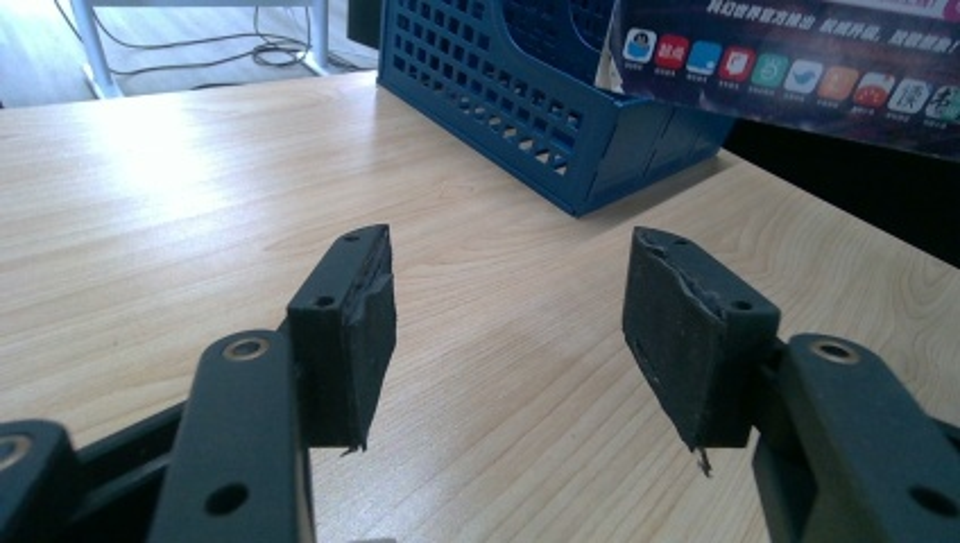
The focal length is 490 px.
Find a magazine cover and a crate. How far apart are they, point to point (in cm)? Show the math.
Magazine cover: at (838, 69), depth ≈ 22.0 cm
Crate: at (585, 141), depth ≈ 33.6 cm
Gap in the image plane ≈ 9.0 cm
Depth gap = 33.6 - 22.0 = 11.6 cm
Total distance = sqrt(gap in the image plane^2 + depth gap^2) = sqrt(9.0^2 + 11.6^2) = 14.7 cm
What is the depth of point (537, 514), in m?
0.193
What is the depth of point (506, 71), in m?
0.366
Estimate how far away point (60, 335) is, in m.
0.210
